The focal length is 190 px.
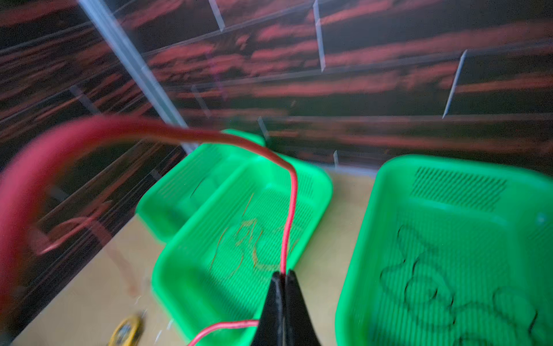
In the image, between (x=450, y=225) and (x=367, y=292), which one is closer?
(x=367, y=292)

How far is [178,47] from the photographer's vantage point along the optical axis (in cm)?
56.6

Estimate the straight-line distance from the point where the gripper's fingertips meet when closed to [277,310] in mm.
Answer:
25

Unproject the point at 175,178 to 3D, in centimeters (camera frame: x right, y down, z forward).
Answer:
(-35.0, 2.1, 64.6)

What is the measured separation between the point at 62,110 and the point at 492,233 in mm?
1099

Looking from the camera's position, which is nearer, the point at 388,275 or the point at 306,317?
the point at 306,317

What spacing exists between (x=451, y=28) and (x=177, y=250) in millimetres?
617

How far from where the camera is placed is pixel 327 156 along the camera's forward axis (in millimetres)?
583

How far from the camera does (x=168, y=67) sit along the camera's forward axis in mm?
650

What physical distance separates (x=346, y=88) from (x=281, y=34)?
0.572 ft

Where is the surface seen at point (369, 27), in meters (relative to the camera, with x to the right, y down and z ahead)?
(0.152, -0.229, 0.330)

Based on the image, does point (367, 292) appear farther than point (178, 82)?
No

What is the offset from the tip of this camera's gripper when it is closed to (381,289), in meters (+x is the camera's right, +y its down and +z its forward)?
(0.180, 0.144, 0.247)

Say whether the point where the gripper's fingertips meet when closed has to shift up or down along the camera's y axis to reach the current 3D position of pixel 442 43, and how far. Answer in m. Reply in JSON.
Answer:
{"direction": "up", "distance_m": 0.237}

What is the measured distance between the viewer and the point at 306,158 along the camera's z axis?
635 mm

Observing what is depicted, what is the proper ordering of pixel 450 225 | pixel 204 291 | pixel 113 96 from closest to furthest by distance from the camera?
1. pixel 450 225
2. pixel 204 291
3. pixel 113 96

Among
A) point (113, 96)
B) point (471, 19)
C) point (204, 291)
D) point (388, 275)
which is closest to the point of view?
point (471, 19)

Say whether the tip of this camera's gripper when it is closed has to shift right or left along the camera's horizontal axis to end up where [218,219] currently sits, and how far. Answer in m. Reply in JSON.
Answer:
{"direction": "left", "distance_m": 0.157}

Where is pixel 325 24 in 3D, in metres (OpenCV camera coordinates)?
(0.085, -0.253, 0.357)

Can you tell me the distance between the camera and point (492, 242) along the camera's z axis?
344mm

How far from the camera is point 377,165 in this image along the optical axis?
521 mm

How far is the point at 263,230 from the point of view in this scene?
495 mm

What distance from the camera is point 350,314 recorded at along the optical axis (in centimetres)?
26.6

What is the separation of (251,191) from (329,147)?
25.3cm

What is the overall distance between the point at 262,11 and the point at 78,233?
0.848 meters

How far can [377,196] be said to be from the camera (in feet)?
1.197

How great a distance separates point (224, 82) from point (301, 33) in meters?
0.279
